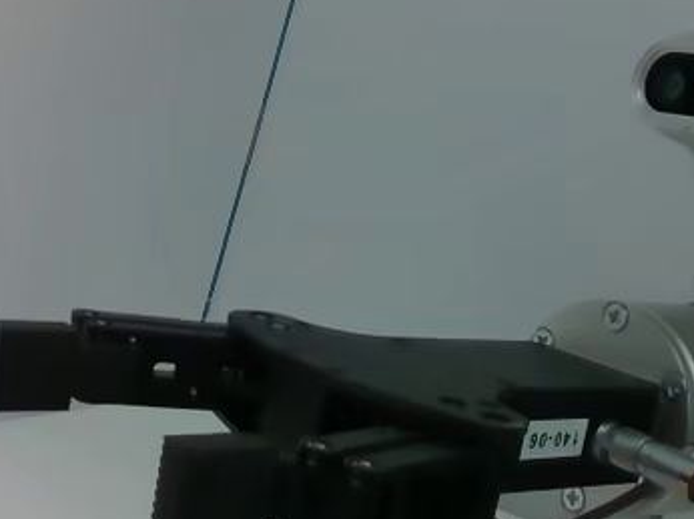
If I'm looking through this camera, how far away is the point at column 75, row 153?
A) 15.0 cm B) 68.5 cm C) 146.5 cm D) 32.0 cm
B)
Which is the more distant of the point at column 468, row 299 and the point at column 75, row 467?
A) the point at column 75, row 467 B) the point at column 468, row 299
B)
Tell me the distance between the camera and the point at column 584, row 187.
A) 55.0 cm B) 36.8 cm C) 82.2 cm D) 122.8 cm
C)
